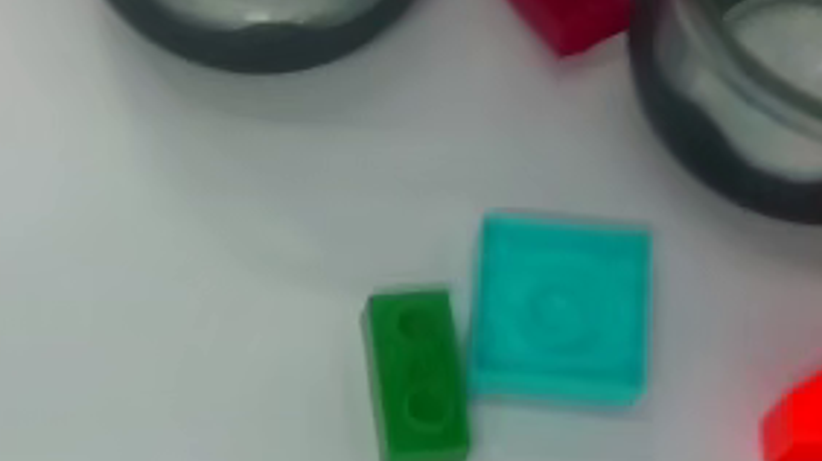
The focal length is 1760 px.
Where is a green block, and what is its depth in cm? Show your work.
Pixel: (415, 374)
Opposite edges: (371, 385), (460, 373)
Apparent span = √((460 - 371)² + (385 - 373)²) = 90 px
Physical span ≈ 1.7 cm
Distance = focal length · physical span / apparent span = 1760 · 1.7 / 90 = 33.2 cm
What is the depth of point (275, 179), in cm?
35.4
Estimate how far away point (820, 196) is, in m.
0.326
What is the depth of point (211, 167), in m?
0.354
